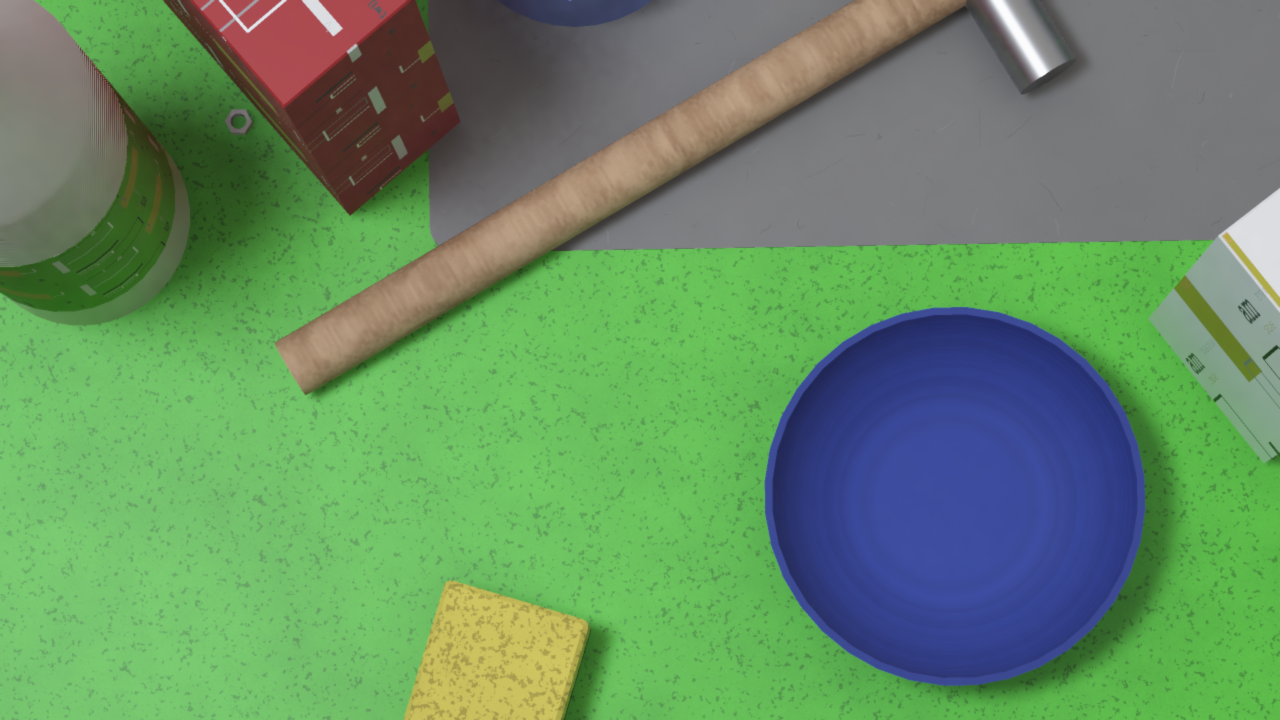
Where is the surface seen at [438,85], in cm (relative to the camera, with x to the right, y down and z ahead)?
(-7.8, -10.6, 138.0)

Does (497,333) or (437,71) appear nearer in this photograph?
(437,71)

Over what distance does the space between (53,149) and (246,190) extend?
0.813 feet

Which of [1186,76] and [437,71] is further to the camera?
[1186,76]

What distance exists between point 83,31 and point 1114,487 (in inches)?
18.10

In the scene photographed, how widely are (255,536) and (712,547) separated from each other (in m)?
0.184

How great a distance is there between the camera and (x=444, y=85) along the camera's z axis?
1387 mm

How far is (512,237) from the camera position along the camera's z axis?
1.430 metres

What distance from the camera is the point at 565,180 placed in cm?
143.5

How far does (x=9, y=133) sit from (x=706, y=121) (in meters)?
0.336

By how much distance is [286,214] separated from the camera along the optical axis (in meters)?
1.461

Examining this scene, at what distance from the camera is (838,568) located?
4.675 ft

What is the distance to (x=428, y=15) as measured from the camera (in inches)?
57.83

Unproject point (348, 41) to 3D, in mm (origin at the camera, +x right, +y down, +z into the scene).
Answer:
(-101, -110, 1240)

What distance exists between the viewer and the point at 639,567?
4.720ft

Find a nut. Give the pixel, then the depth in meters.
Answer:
(235,114), 1.462 meters

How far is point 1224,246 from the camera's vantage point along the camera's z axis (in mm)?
1244
